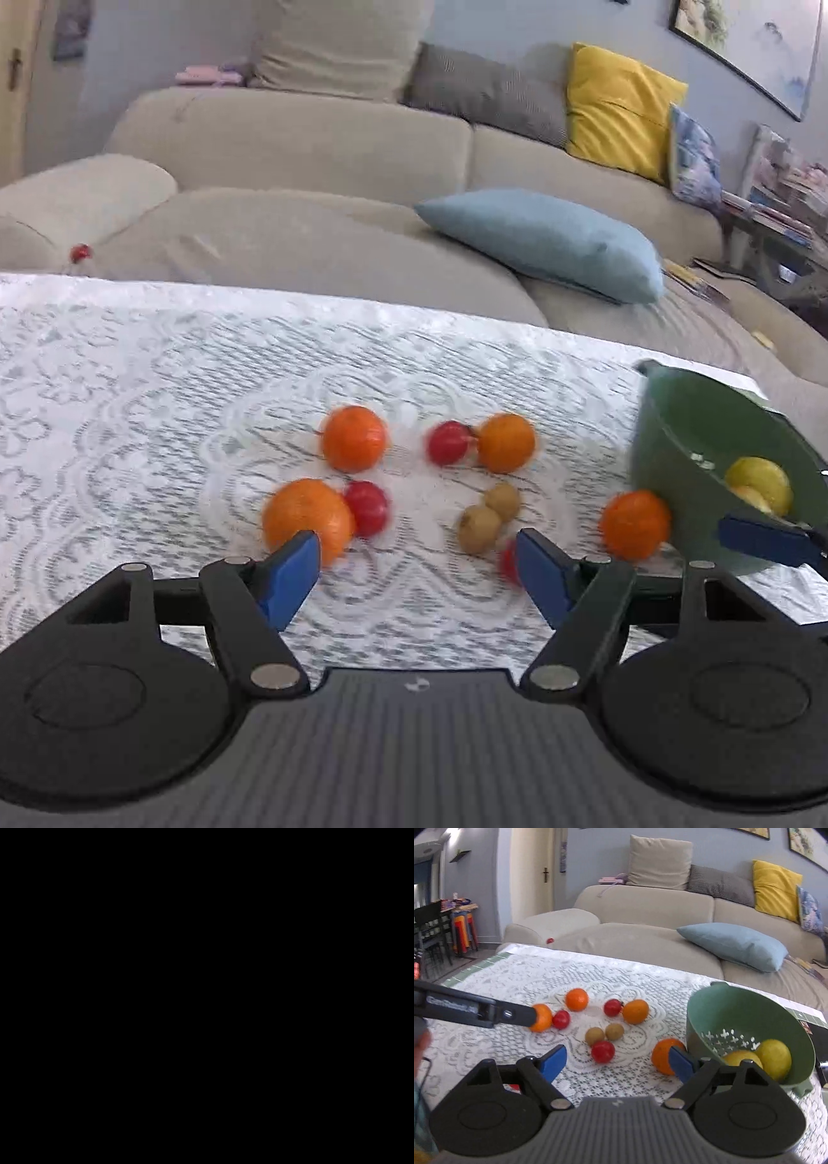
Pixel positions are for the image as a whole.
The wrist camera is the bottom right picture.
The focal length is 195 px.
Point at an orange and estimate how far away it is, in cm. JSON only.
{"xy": [662, 1055], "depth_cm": 22.4}
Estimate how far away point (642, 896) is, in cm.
116.3
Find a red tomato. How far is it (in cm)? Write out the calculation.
Pixel: (603, 1051)
Opposite edges: (590, 1052), (615, 1052)
Apparent span = 615 − 590 = 25 px
Physical span ≈ 3.2 cm
Distance from the camera = focal length × physical span / apparent span = 195 × 3.2 / 25 = 25.0 cm
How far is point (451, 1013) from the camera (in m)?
0.085
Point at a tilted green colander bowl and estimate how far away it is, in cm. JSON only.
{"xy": [706, 1014], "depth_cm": 27.9}
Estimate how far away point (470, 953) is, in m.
2.103
